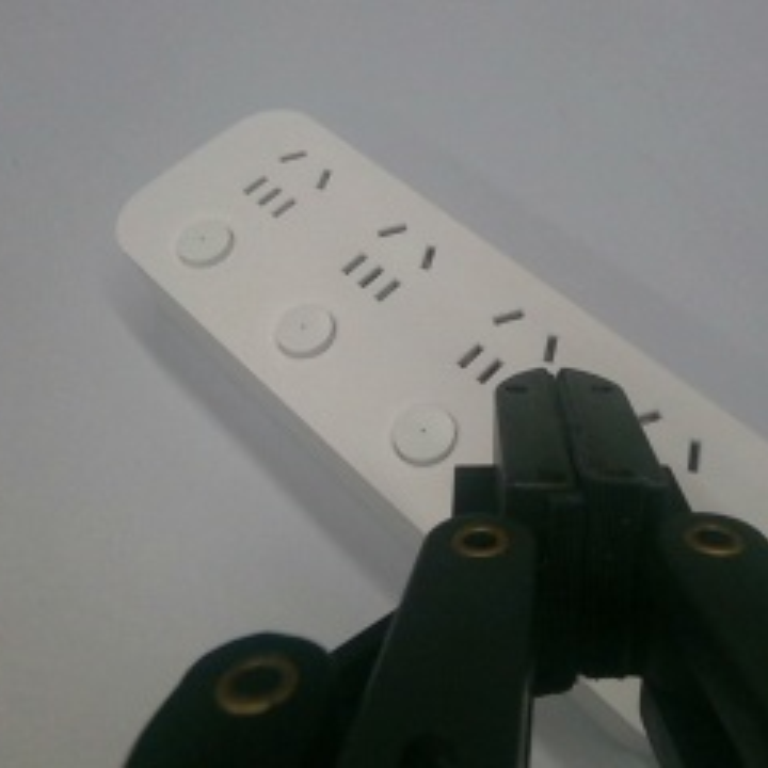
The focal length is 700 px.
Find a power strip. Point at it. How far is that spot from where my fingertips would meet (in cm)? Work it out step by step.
Where the fingertips would meet: pixel (530, 424), depth ≈ 11.2 cm
Power strip: pixel (376, 315), depth ≈ 17.3 cm
Forward = object depth - fingertip depth = 17.3 - 11.2 = 6.1 cm
Right of the fingertips ≈ -3.4 cm
Down from the fingertips ≈ -2.3 cm
Total distance = √(forward² + right² + down²) = √(6.1² + (-3.4)² + (-2.3)²) = 7.4 cm
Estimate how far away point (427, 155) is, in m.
0.240
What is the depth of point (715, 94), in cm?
24.9
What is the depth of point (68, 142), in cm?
25.0
